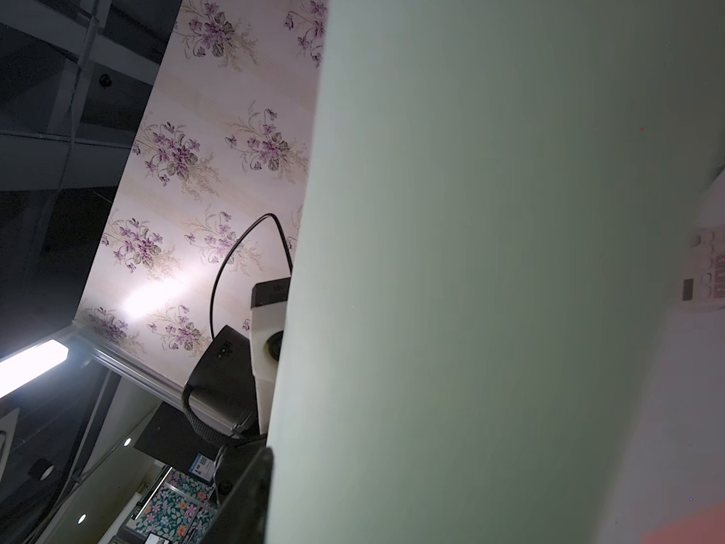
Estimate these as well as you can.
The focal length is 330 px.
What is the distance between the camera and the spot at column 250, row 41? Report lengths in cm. 61 centimetres from the camera.
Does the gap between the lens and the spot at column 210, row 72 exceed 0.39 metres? Yes
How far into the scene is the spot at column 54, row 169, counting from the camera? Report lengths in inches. About 82 inches from the camera.
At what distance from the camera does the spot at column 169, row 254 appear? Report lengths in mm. It's 707 millimetres away.
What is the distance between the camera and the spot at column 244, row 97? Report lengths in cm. The camera is 63 centimetres from the spot at column 244, row 97.
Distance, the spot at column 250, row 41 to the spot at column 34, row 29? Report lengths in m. About 1.97 metres apart.
